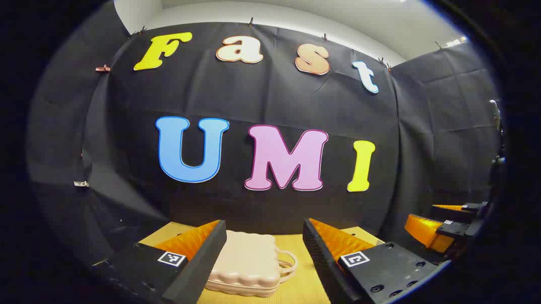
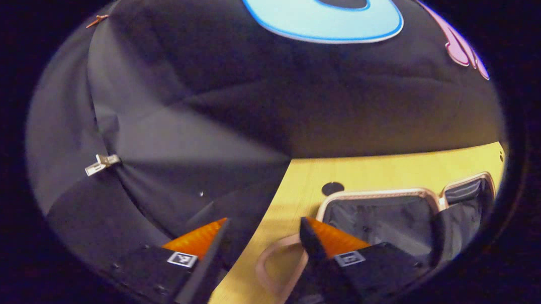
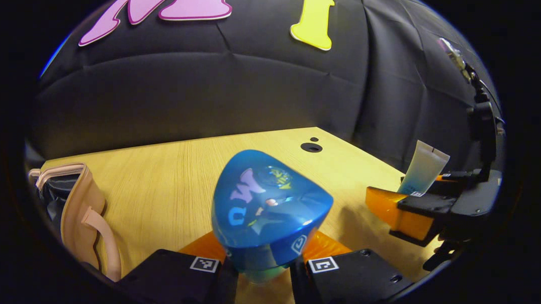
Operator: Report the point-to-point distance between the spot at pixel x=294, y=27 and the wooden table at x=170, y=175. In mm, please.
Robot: 463 mm
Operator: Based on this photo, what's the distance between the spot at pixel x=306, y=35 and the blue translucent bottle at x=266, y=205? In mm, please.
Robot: 451 mm
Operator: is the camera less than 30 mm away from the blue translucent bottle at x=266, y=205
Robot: no
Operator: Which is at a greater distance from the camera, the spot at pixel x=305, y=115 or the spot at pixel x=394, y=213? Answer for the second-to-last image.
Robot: the spot at pixel x=305, y=115
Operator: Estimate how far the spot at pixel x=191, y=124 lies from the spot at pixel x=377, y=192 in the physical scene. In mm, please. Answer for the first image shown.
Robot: 1067 mm
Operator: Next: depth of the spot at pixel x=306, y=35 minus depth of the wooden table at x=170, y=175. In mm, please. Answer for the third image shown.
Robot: 64 mm
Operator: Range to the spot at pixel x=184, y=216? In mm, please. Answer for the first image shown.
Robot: 724 mm
